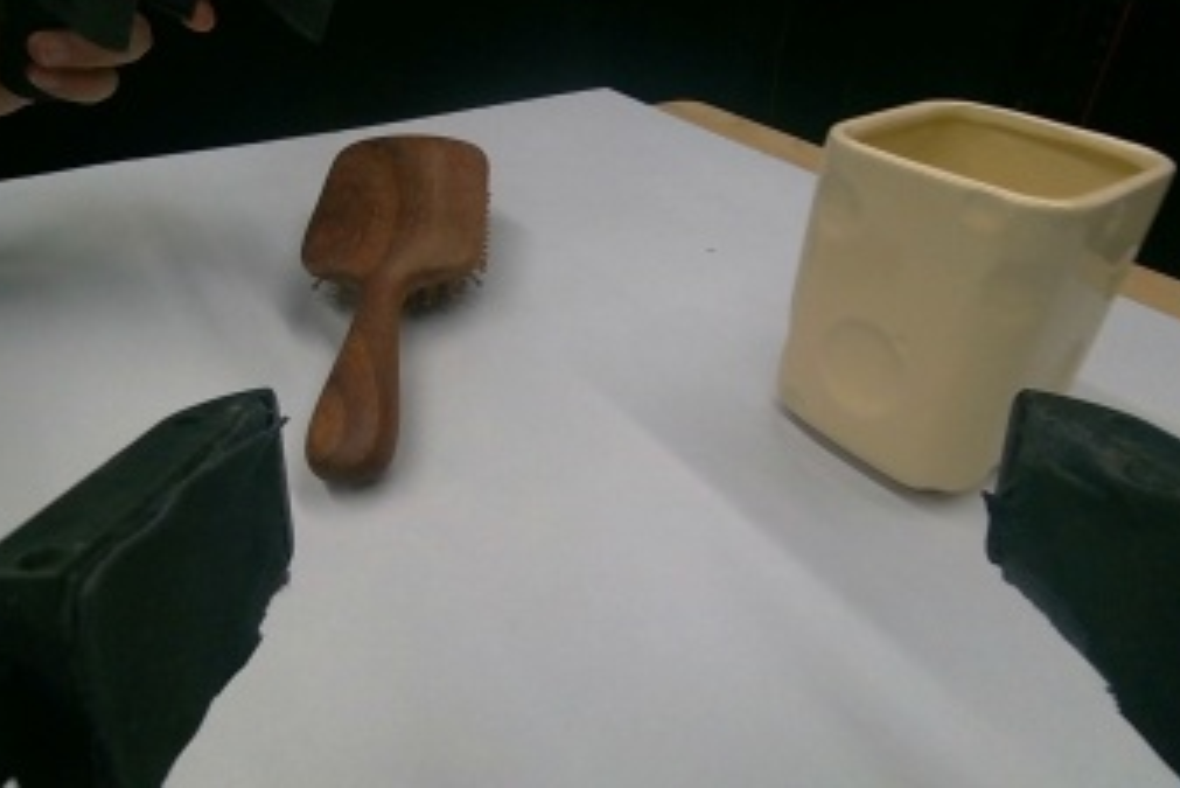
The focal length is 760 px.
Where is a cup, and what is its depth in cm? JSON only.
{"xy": [985, 204], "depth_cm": 20.2}
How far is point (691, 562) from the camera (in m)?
0.236
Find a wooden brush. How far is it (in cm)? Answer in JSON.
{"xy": [397, 232], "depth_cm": 33.5}
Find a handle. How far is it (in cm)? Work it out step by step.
Location: (355, 418)
Edges: (330, 377), (398, 391)
Span in pixels = sqrt((398 - 330)**2 + (391 - 377)**2) = 69 px
Actual span ~ 2.5 cm
Distance = focal length * actual span / span in pixels = 760 * 2.5 / 69 = 27.5 cm
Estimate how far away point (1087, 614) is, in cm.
7.2
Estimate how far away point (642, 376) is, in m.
0.318
